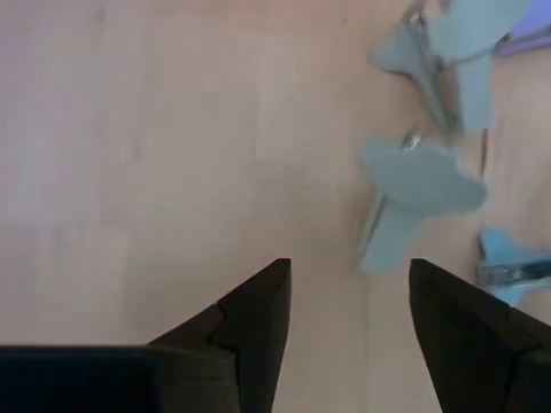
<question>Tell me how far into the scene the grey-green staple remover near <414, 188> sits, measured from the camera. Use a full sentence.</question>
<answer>The depth of the grey-green staple remover near <414, 188> is 11.0 centimetres.</answer>
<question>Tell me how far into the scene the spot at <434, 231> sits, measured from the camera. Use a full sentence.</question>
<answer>The depth of the spot at <434, 231> is 14.9 centimetres.</answer>
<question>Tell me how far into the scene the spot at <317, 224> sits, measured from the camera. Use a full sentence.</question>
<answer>The depth of the spot at <317, 224> is 14.9 centimetres.</answer>
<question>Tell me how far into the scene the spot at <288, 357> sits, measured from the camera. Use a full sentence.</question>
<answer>The depth of the spot at <288, 357> is 14.3 centimetres.</answer>
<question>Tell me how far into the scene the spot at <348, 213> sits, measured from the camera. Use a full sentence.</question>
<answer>The depth of the spot at <348, 213> is 15.0 centimetres.</answer>
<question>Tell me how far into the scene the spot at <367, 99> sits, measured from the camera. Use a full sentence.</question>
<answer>The depth of the spot at <367, 99> is 15.6 centimetres.</answer>
